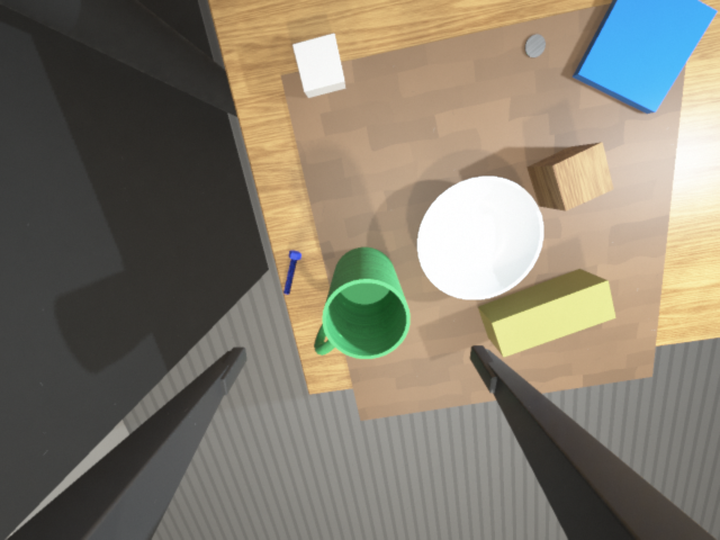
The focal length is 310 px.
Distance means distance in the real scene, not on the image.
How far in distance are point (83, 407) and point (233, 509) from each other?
1549 mm

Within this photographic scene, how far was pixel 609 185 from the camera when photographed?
286 millimetres

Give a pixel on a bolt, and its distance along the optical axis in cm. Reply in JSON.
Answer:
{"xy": [291, 270], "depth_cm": 35.1}

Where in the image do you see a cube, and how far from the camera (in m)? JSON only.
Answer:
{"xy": [570, 177], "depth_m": 0.284}

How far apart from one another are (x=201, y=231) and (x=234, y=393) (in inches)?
34.47

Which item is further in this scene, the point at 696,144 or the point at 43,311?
the point at 43,311

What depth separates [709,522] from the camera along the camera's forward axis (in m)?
1.551

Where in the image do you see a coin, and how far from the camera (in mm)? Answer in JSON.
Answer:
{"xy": [534, 46], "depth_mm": 291}

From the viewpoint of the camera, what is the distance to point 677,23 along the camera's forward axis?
0.915ft

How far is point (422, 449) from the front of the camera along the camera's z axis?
1.415m

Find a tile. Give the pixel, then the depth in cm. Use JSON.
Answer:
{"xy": [642, 48], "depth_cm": 28.5}

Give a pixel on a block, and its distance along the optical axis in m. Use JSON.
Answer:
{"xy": [320, 65], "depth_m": 0.276}

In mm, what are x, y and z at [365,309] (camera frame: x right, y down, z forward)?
(6, 46, 351)

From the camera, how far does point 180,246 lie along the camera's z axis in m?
0.645

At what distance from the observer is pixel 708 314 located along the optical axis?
377 millimetres

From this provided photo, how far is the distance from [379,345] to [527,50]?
0.312 meters

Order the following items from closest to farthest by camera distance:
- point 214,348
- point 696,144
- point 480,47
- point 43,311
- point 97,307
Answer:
point 480,47, point 696,144, point 43,311, point 97,307, point 214,348

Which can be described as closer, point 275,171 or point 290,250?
point 275,171

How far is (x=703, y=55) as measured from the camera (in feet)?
0.972

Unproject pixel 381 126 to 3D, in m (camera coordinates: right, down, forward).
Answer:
(0.022, -0.147, 0.313)

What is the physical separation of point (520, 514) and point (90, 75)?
223.4 centimetres

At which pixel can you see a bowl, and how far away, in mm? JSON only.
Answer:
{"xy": [480, 237], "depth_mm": 343}

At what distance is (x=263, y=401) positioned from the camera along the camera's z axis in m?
1.337
